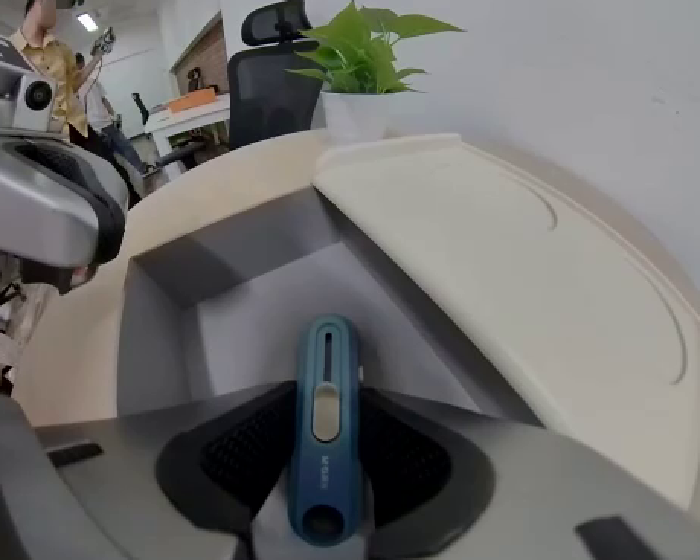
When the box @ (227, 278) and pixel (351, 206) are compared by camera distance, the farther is the box @ (227, 278).
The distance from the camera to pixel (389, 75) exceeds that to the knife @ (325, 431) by 13.1cm.
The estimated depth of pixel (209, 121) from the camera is 82.5cm.
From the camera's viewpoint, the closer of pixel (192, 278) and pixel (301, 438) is pixel (301, 438).
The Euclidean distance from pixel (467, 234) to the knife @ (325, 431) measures 11.2cm.
